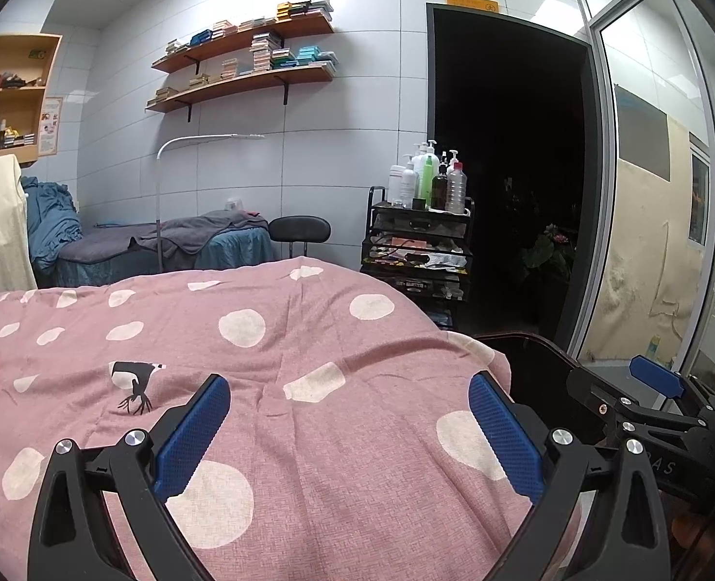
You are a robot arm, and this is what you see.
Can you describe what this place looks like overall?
This is an indoor room with pale tiled walls and a large pink fabric with cream spots spread across the foreground. Behind it are a bed with blue and grey covers, a black stool, a black rack topped with pump bottles, and wooden wall shelves holding stacked items. A dark doorway and glass panels are on the right, and black gripper parts with blue pads show at the bottom.

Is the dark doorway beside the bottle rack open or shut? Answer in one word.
Open

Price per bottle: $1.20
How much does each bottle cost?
Each bottle costs $1.20.

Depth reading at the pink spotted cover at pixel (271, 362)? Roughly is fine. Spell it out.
Thirty-seven centimetres

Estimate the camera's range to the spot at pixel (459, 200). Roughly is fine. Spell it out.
Ninety-four centimetres

